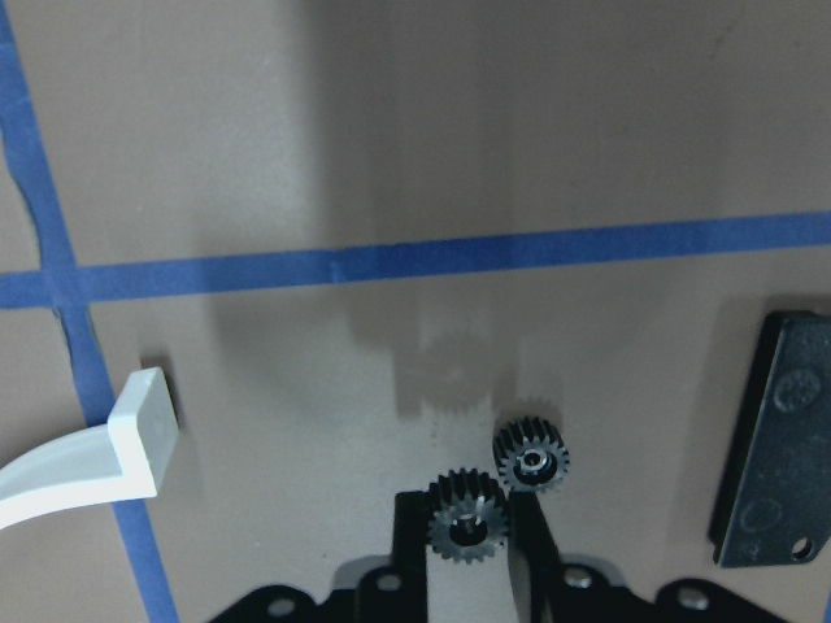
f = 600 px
1. What's the actual width across the bearing gear seen at x=469, y=515?
0.019m.
2. So how far away from us is the bearing gear seen at x=469, y=515 in this picture?
0.151m.
